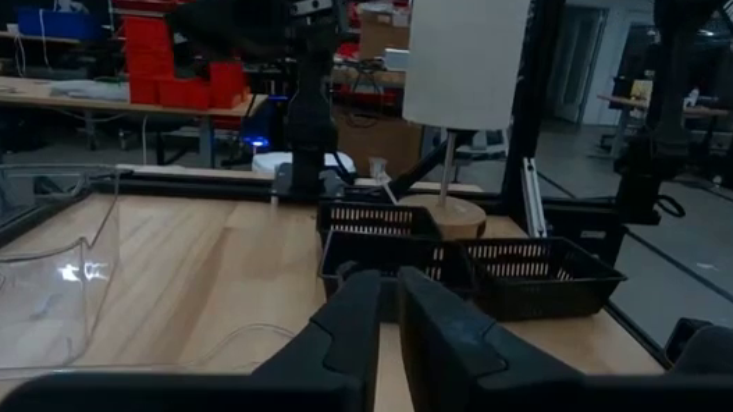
more remote of the spot at (392,39) and the spot at (288,25): The spot at (392,39)
more remote of the spot at (701,252) and the spot at (594,34): The spot at (594,34)
more remote of the spot at (231,117) and the spot at (34,142): The spot at (34,142)
the spot at (7,206) distance from lens: 0.61 m
the spot at (594,34) → the spot at (231,117) length: 4.01 m
spatial distance the spot at (701,252) to the spot at (34,142): 4.80 m
